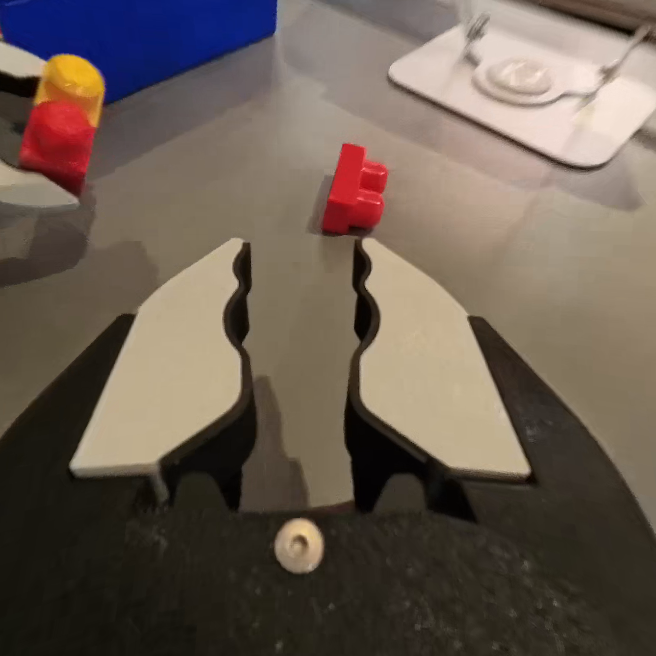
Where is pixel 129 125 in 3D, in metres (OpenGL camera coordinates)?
(-0.189, 0.191, -0.338)

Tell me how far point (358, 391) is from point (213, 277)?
51mm

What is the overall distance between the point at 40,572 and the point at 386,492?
0.152 feet

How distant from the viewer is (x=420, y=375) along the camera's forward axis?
8.1cm

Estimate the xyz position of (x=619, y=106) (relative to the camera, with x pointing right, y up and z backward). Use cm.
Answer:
(27.4, 21.1, -36.6)

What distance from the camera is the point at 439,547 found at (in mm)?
55

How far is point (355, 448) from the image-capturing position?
81 millimetres

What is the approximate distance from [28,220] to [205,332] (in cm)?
29.3

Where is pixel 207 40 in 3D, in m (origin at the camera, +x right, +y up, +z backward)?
(-0.128, 0.303, -0.370)

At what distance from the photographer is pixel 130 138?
12.94 inches

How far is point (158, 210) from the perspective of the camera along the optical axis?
0.291m

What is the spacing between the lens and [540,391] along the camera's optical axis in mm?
80

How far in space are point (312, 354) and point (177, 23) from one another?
1.145 feet

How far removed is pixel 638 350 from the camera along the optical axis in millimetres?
253

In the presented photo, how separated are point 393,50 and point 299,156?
21.2cm

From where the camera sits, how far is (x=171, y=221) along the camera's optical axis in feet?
0.939

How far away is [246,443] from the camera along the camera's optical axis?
0.078 metres
